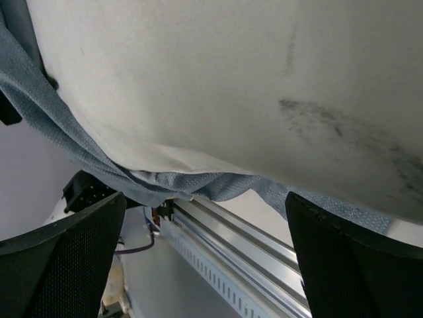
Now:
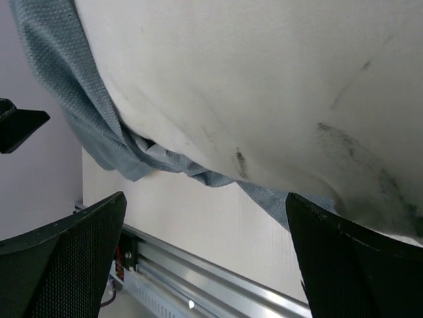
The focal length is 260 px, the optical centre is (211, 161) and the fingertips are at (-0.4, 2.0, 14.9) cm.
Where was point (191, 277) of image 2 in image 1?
[221, 231]
